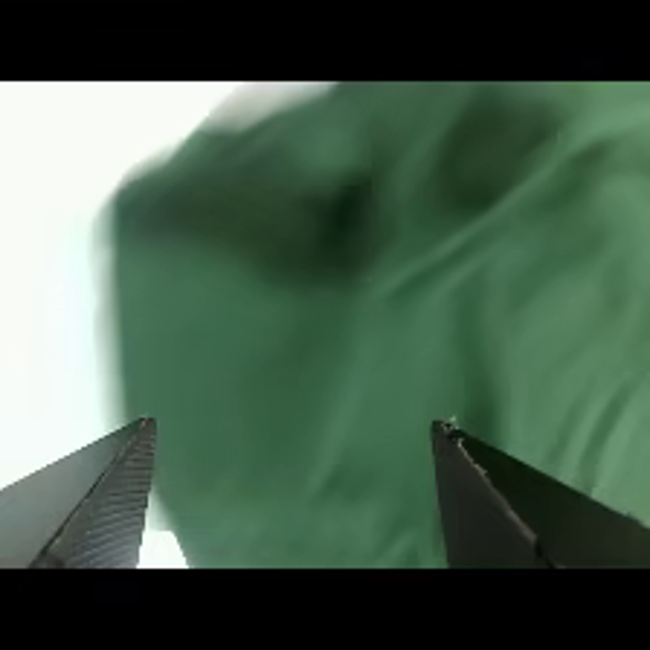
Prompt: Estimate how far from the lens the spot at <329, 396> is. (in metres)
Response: 0.301

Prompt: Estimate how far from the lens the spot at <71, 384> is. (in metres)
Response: 0.238

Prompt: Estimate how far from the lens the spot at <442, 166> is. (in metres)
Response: 0.294

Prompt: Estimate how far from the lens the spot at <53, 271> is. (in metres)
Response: 0.224

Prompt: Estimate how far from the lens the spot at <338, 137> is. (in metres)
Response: 0.264

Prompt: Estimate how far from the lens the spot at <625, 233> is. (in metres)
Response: 0.373

